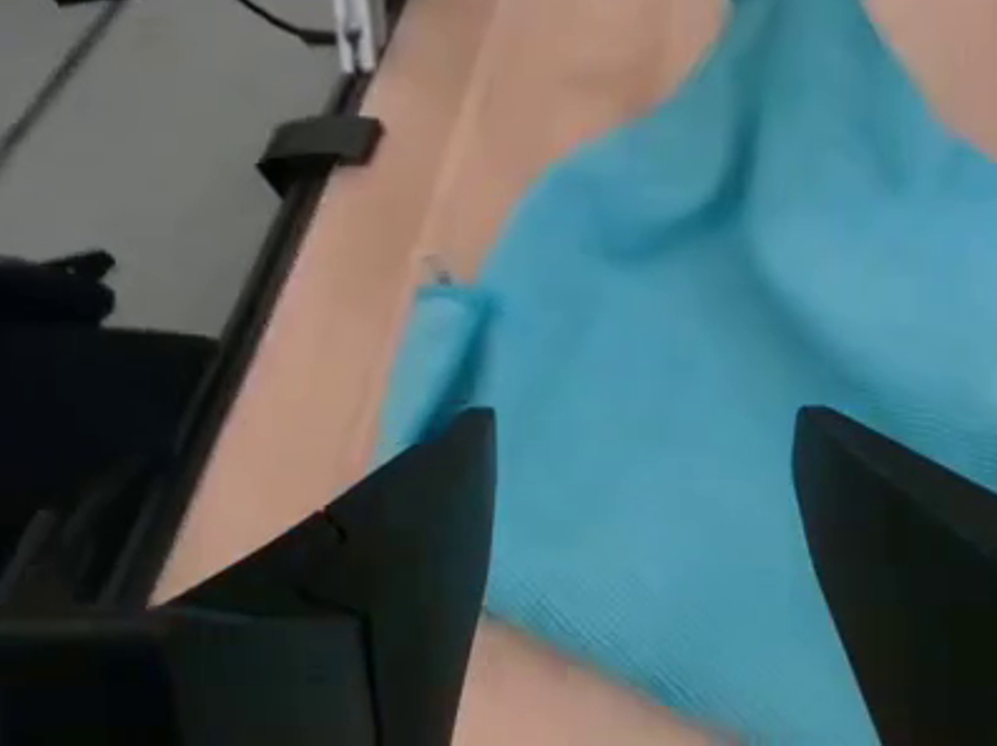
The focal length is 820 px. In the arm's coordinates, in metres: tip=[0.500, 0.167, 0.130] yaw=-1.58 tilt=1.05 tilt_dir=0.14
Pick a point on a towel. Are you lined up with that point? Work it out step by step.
Towel: at (917, 295)
Going straight down, the gripper lands at: (753, 683)
Error right in the image ≈ 0.063 m
Error up in the image ≈ 0.100 m
Image right, in the arm's axes = (cos(yaw), sin(yaw)) = (cos(-1.58), sin(-1.58)) = (-0.009, -1.000)
Image up, in the arm's axes = (-sin(yaw), cos(yaw)) = (1.000, -0.009)
Move = error right × image right + error up × image up = 0.063 × (-0.009, -1.000) + 0.100 × (1.000, -0.009) = (0.099, -0.064) m
Goal = tip + move = (0.500, 0.167) + (0.099, -0.064) = (0.599, 0.103) m
Distance to move = √(0.099² + (-0.064)²) = 0.118 m
Lined up (within 0.02 m)? 0.118 ≥ 0.02, so no
